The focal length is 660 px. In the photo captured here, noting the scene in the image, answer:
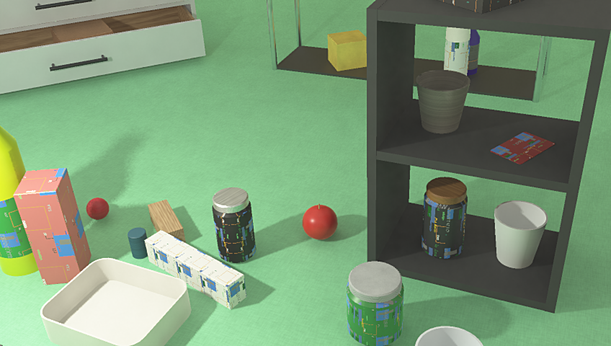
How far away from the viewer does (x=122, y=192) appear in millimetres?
1355

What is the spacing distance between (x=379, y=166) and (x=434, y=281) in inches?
8.49

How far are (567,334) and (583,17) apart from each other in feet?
1.497

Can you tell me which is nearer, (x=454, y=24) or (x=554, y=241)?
(x=454, y=24)

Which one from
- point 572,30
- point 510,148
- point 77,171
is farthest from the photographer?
point 77,171

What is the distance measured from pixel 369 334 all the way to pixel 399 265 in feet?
0.586

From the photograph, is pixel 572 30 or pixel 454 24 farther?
pixel 454 24

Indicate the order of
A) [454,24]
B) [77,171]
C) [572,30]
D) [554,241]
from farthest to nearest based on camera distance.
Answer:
[77,171] → [554,241] → [454,24] → [572,30]

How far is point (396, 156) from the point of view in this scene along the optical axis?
977 millimetres

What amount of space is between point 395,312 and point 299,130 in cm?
69.7

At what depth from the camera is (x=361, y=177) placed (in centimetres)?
135.7

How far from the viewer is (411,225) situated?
1182 mm

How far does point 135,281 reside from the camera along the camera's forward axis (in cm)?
109.0

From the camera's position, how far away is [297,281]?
3.584 ft

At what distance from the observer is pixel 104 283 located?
1108 mm

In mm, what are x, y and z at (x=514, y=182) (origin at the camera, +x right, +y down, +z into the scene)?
(291, 14, 918)

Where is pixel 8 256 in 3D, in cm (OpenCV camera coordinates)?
(-50.6, 14.3, 111.9)

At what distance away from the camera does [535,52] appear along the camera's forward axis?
6.150 ft

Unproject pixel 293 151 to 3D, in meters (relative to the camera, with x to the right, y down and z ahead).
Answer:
(-0.026, -0.047, 1.463)

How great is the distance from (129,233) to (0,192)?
21.9 centimetres

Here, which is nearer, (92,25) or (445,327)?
(445,327)

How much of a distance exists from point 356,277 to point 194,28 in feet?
3.864

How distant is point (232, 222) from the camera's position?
1.089 m
